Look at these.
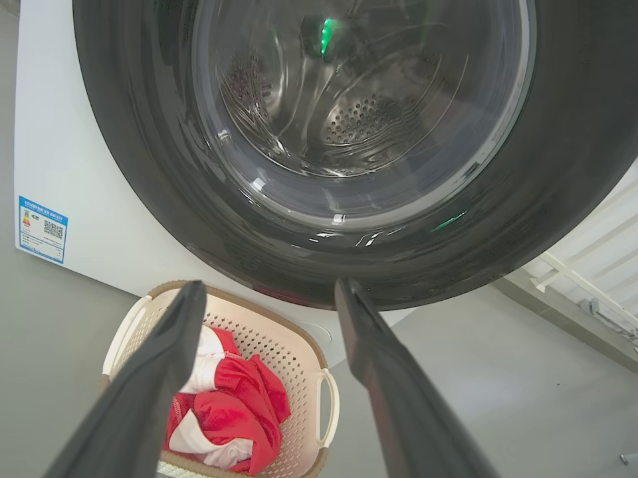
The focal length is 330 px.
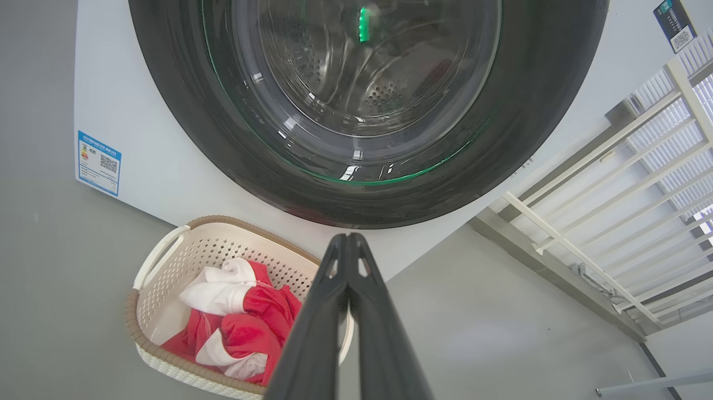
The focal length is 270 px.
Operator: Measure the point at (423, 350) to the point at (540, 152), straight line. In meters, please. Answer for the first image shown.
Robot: approximately 0.85 m
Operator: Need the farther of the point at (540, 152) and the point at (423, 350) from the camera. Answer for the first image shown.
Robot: the point at (423, 350)
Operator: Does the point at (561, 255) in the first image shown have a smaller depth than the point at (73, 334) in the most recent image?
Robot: no
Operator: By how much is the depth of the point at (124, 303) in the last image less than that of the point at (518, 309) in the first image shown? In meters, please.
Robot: 1.35 m
